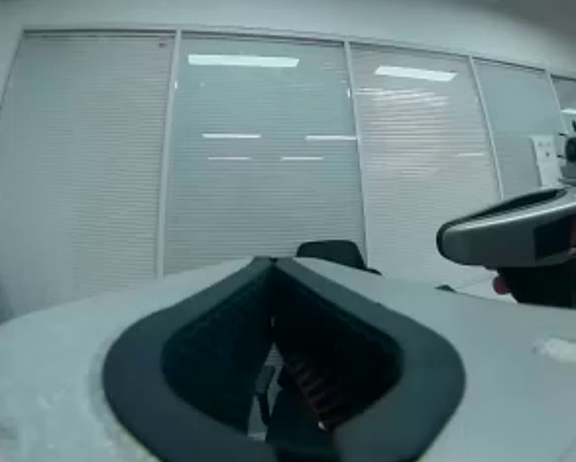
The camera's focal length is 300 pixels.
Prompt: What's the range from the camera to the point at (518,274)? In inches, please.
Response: 6.1 inches

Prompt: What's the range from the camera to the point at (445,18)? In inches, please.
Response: 68.9 inches

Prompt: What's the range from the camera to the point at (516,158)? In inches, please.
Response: 74.7 inches

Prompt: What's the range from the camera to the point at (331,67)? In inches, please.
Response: 62.7 inches

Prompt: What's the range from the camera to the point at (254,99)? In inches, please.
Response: 59.6 inches

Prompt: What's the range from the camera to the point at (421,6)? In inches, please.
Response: 67.1 inches

